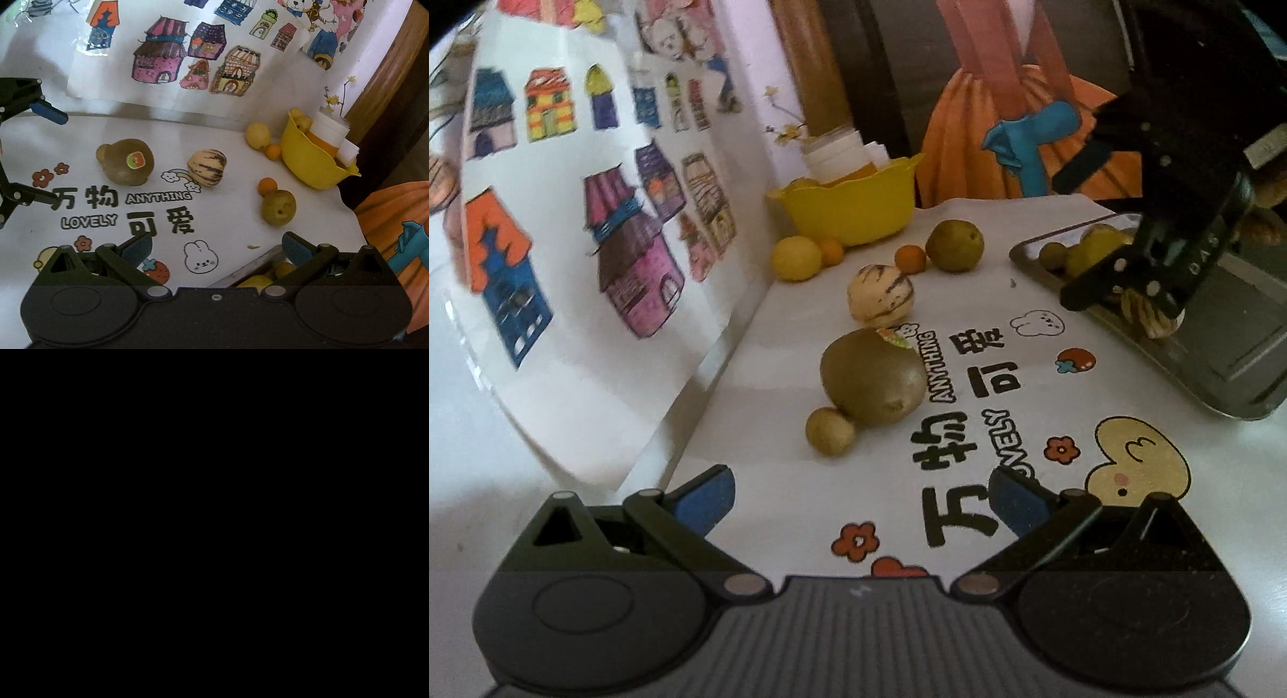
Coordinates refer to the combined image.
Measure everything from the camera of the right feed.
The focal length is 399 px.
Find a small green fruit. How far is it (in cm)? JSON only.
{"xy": [830, 432], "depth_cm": 20.2}
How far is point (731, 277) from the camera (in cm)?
35.2
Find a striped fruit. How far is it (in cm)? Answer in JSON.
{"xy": [1151, 317], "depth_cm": 20.5}
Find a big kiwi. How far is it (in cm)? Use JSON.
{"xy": [873, 377], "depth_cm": 20.1}
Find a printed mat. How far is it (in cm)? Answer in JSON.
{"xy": [1007, 375], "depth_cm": 23.7}
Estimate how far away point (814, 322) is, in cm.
36.1
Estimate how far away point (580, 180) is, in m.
0.166
